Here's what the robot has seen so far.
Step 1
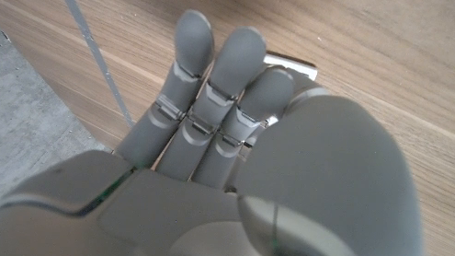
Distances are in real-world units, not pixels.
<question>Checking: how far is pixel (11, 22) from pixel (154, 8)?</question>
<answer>The distance of pixel (11, 22) from pixel (154, 8) is about 12 inches.</answer>
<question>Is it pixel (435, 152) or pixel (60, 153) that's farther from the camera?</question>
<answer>Seen from the camera, of pixel (435, 152) and pixel (60, 153) the further one is pixel (60, 153).</answer>
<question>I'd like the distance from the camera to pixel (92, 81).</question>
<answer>Relative to the camera, pixel (92, 81) sits at a depth of 14 inches.</answer>
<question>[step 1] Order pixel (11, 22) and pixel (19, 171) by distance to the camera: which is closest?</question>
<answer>Weighing pixel (11, 22) against pixel (19, 171) for camera distance, the nearer is pixel (11, 22).</answer>
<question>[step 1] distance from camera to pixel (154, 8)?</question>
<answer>In camera coordinates, pixel (154, 8) has a depth of 7 inches.</answer>
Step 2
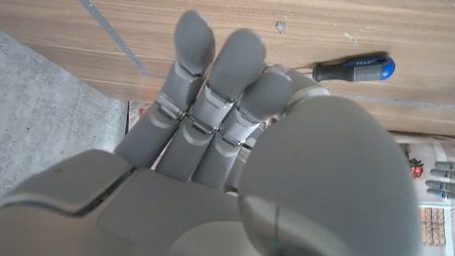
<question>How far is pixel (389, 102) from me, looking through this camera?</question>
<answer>Pixel (389, 102) appears at a camera distance of 18 inches.</answer>
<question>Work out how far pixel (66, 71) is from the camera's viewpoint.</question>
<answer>The camera depth at pixel (66, 71) is 20 inches.</answer>
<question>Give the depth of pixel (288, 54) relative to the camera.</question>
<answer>In this image, the depth of pixel (288, 54) is roughly 13 inches.</answer>
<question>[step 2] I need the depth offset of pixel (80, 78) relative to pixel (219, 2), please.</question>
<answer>With pixel (219, 2) set to zero depth, pixel (80, 78) sits at 12 inches.</answer>
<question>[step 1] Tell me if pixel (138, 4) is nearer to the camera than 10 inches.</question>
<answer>Yes</answer>
